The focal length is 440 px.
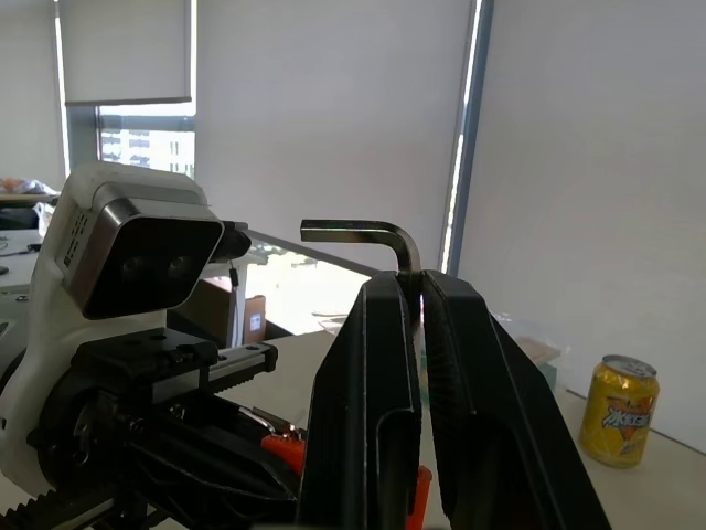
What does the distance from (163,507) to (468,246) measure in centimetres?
74.7

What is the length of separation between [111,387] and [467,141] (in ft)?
2.51

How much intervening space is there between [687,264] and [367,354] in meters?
0.66

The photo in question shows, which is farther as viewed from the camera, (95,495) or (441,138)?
(441,138)

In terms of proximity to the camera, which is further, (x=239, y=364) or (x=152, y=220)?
(x=239, y=364)

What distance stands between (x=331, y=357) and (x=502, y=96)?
2.510 ft

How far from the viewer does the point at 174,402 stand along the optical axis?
0.451 feet

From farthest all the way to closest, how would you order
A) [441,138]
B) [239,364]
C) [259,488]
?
[441,138]
[239,364]
[259,488]

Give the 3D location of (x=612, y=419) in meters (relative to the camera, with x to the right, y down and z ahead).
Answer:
(0.295, 0.174, 0.484)

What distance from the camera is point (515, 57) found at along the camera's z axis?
2.309 ft

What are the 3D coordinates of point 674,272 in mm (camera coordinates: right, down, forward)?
(428, 12, 570)

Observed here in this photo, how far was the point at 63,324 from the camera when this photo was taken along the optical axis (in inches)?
5.32

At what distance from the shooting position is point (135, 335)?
0.15 m

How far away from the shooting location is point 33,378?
134mm

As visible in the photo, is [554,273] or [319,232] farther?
[554,273]

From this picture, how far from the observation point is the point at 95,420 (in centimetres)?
12.8

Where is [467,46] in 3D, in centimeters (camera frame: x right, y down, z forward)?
(20.7, -37.9, 76.0)

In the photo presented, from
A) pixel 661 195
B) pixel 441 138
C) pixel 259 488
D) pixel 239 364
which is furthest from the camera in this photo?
pixel 441 138

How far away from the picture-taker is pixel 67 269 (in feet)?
0.41

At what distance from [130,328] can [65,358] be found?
0.02 metres

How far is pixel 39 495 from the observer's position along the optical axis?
13.3cm

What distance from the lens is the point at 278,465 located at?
112 millimetres
